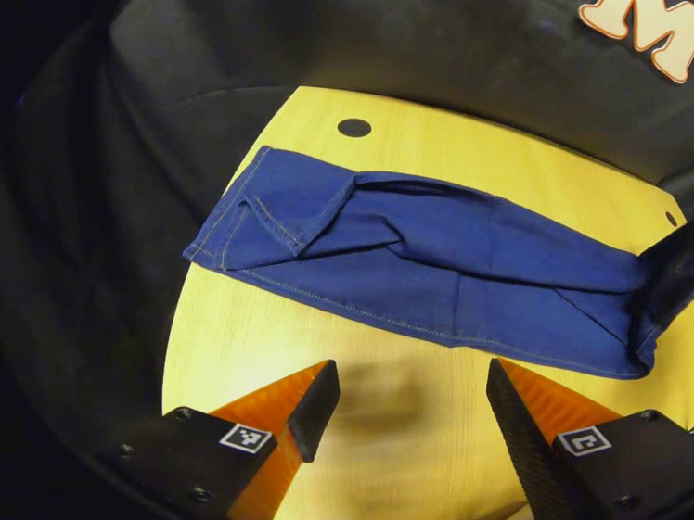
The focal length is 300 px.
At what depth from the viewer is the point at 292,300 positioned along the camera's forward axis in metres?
0.323

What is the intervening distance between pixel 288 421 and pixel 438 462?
9.51 inches

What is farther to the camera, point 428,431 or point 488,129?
point 488,129

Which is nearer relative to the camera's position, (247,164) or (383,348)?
(383,348)

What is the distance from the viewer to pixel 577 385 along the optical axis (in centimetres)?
25.3

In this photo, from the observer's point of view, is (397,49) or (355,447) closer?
(355,447)

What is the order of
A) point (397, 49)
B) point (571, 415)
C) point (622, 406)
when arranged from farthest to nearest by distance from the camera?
point (397, 49)
point (622, 406)
point (571, 415)

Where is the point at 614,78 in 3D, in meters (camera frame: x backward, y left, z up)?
(-0.263, -0.448, 0.381)

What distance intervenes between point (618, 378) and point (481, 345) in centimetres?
23.0

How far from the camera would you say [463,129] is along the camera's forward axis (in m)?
0.479

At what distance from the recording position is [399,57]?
1.333 feet

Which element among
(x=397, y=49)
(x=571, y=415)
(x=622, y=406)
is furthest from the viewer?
(x=397, y=49)

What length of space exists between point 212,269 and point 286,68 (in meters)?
0.457

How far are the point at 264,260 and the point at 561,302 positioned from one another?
0.376 m

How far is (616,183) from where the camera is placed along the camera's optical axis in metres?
0.449

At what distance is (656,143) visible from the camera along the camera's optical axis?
13.53 inches

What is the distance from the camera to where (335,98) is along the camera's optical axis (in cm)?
50.4

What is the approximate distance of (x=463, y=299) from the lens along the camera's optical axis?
316 mm

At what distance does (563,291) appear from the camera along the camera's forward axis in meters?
0.317

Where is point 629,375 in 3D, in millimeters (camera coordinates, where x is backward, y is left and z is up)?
(-238, -372, -197)

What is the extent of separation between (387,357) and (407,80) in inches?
20.86

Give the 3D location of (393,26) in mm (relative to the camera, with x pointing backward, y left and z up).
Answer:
(-339, -44, 434)

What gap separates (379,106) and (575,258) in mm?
466
